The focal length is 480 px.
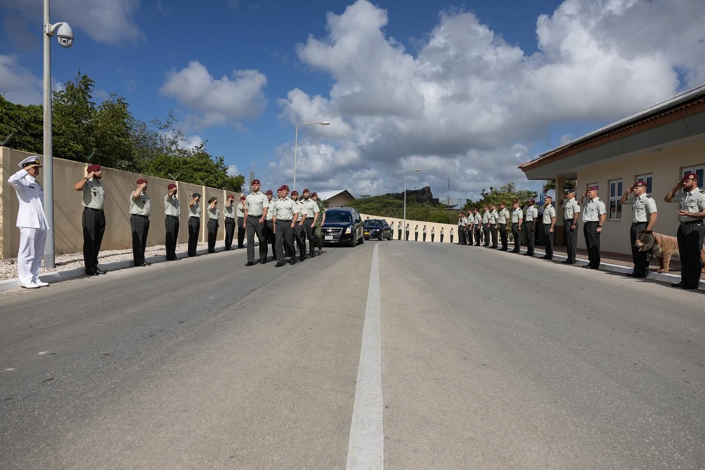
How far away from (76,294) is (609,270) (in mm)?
11731

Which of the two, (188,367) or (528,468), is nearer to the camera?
(528,468)

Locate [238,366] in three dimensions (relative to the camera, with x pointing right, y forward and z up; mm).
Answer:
(-909, 3859, -1054)

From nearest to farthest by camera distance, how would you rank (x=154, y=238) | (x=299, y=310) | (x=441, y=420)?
(x=441, y=420)
(x=299, y=310)
(x=154, y=238)

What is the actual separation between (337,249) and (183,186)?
6.95 m

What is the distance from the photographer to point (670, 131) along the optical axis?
44.0ft

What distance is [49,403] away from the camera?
10.3 feet

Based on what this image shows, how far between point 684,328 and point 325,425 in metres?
4.90

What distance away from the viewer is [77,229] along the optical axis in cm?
1312

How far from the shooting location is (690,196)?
8.79 metres

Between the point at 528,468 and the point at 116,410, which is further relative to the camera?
the point at 116,410

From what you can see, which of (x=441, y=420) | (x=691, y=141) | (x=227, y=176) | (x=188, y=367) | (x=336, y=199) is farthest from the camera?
(x=336, y=199)

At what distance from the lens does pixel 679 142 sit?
45.5 feet

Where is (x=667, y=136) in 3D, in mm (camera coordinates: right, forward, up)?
(8903, 13680, 2792)

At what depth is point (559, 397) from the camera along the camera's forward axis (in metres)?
3.33

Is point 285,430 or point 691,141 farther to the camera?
point 691,141

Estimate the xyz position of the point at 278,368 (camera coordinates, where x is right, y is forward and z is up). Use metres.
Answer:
(-0.59, 3.83, -1.06)

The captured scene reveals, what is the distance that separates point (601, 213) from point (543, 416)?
10180 mm

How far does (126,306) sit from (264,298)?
1.80m

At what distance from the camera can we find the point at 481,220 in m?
25.6

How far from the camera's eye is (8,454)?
8.19 ft

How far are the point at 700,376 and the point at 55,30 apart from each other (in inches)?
464

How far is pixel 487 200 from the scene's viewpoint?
61250 mm
